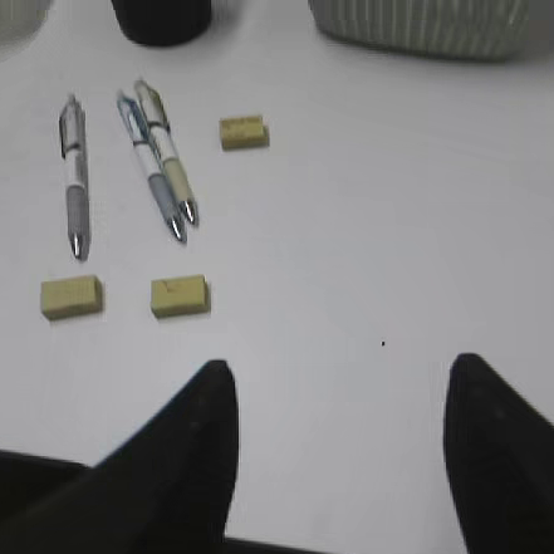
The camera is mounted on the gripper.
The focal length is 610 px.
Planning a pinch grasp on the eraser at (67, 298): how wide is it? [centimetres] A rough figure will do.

2 cm

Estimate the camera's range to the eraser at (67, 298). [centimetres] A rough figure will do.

36 cm

